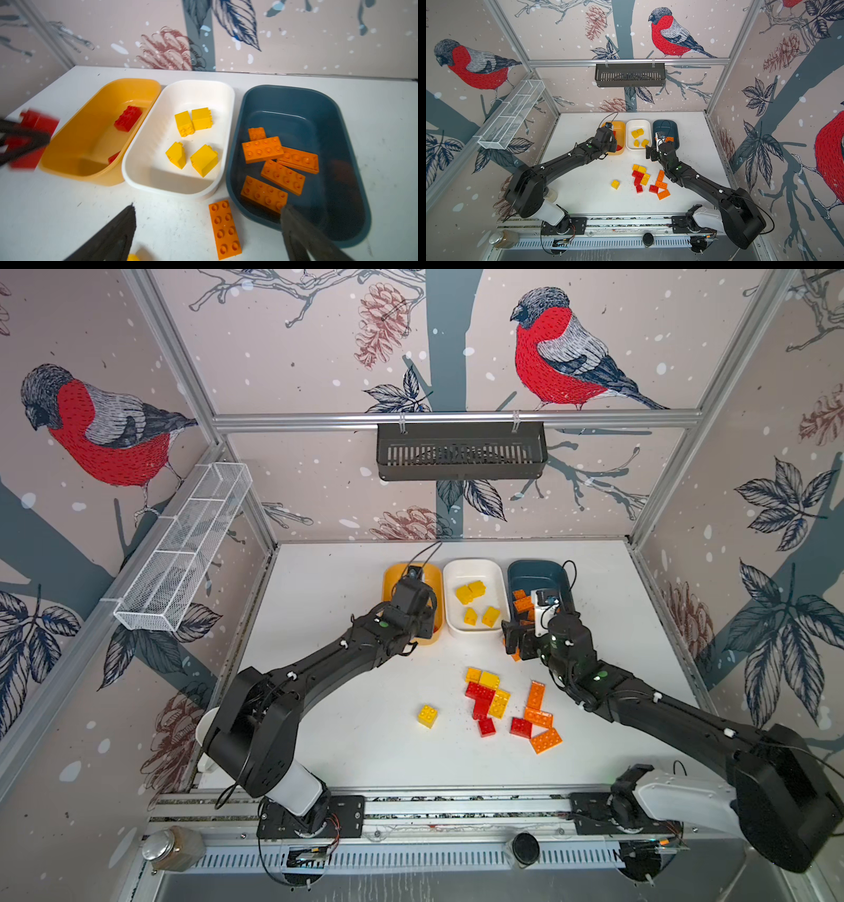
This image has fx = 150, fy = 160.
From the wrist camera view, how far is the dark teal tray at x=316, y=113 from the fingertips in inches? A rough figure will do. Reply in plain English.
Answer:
12 in.
